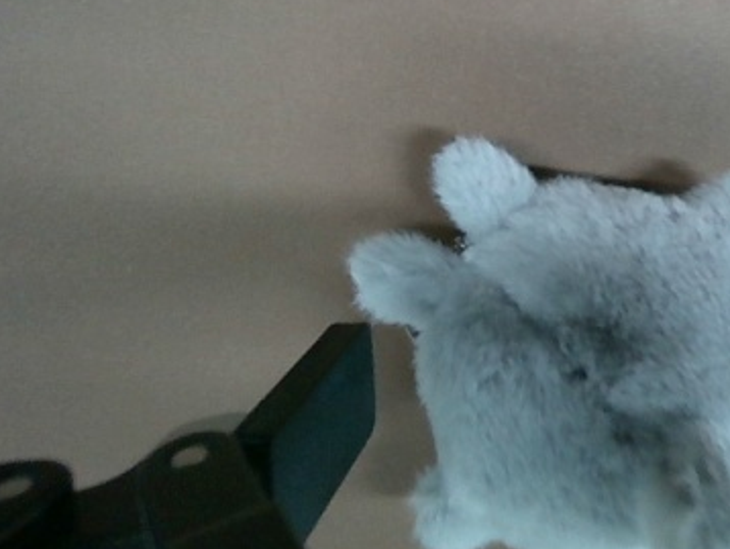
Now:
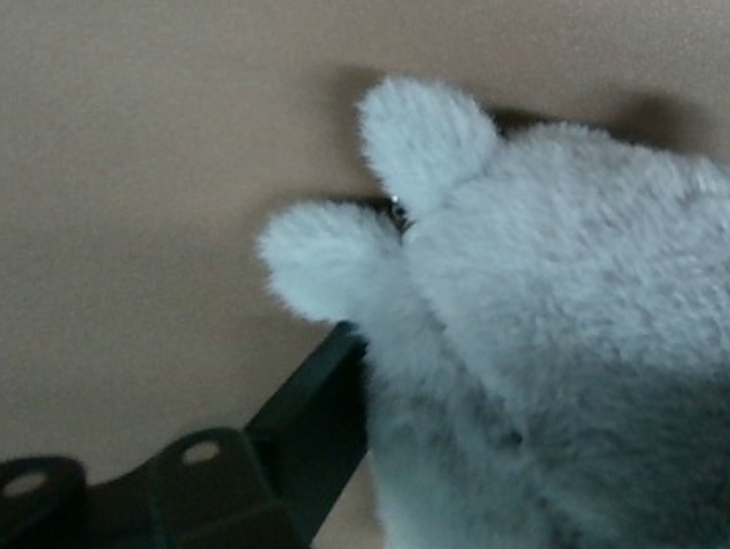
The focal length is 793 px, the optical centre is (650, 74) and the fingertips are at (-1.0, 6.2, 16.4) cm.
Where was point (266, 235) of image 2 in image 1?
[353, 260]
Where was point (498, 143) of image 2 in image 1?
[538, 185]
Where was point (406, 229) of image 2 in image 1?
[464, 249]
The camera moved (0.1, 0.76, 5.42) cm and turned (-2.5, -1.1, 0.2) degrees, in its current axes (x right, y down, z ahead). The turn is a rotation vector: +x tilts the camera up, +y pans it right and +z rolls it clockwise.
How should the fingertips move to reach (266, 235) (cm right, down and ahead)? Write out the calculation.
In image 1: (353, 260)
Lens distortion: small
With the camera's turn undone = (353, 260) rotated by (2.5, 1.1, -0.2) degrees = (373, 224)
Parallax in x = 373 − 266 = 107 px
Pixels from centre = 373 − 650 = -277 px
Depth = (focal length × move right − pixels from centre × move ahead) ÷ parallax = (793 × 0.1 − (-277) × 5.42) ÷ 107 = (79.3 − (-1501.34)) ÷ 107 = 1580.64 ÷ 107 = 14.8 cm
Right of the camera = (x − centre x) × depth ÷ focal length = (266 − 650) × 14.8 ÷ 793 = -7.2 cm
Down from the camera = (y − centre y) × depth ÷ focal length = (235 − 74) × 14.8 ÷ 793 = 3.0 cm
From the fingertips = (right, down, depth) − fingertips = (-7.2, 3.0, 14.8) − (-1.0, 6.2, 16.4) = (-6.2, -3.2, -1.6) cm
Between the fingers? no
